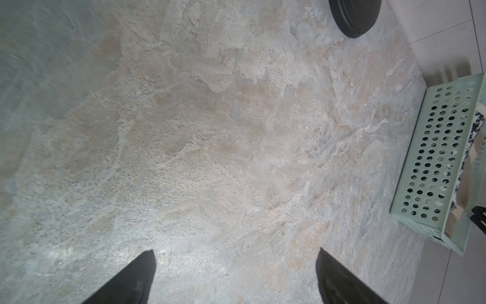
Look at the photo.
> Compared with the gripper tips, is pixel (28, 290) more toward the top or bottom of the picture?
bottom
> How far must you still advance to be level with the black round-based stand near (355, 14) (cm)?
22.7 centimetres
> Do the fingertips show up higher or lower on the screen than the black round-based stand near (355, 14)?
lower
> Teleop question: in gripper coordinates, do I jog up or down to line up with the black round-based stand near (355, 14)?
up
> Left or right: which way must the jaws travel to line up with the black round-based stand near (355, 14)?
right
